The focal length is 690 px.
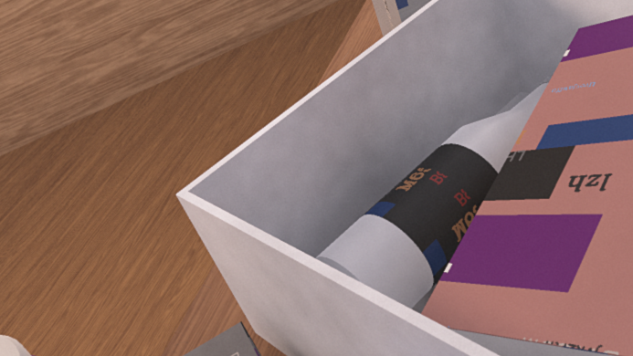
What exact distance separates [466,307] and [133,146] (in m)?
2.470

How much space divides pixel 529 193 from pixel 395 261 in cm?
8.4

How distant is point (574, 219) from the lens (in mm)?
309

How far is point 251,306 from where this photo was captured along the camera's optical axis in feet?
1.366

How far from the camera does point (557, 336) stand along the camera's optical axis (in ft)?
0.886

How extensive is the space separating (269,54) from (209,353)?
260.5 cm

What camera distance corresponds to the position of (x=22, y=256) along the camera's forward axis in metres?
2.267

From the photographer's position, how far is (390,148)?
1.588 ft

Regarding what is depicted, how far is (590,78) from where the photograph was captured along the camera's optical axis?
1.244 feet

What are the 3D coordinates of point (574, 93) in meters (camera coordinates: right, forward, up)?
(0.142, 0.379, 0.047)

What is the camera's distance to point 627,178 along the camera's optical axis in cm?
30.7

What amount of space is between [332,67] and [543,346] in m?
0.494

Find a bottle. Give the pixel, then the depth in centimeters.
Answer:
[429, 209], 40.2 centimeters

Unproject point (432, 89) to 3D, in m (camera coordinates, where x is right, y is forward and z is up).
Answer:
(0.084, 0.497, 0.064)

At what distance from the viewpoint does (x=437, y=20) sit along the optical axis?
48.2 centimetres
